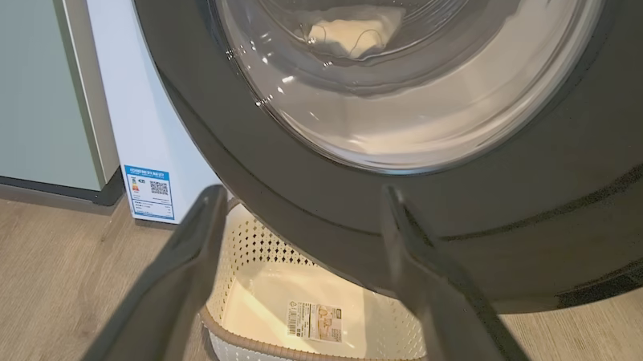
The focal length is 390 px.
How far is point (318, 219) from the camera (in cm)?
35.3
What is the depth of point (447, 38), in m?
0.424
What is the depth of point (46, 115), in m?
0.510
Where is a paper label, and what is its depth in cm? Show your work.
Pixel: (311, 320)
Edges: (287, 318), (340, 324)
Size in the image = √((340 - 287)² + (324 - 318)²) = 53 px
Actual size ≈ 7.5 cm
Distance = focal length · actual size / size in the image = 390 · 7.5 / 53 = 55.2 cm
